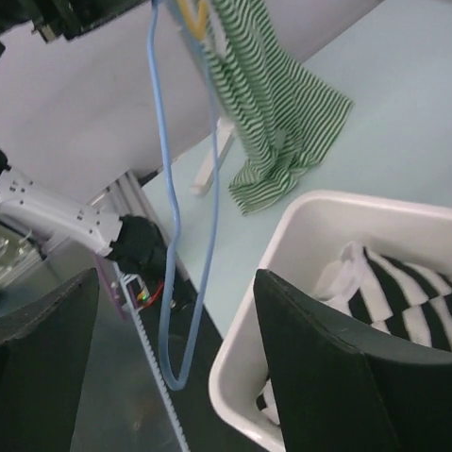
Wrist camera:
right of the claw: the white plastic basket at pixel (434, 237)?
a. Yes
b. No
a.

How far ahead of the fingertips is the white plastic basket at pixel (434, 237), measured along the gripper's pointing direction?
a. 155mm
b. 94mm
a.

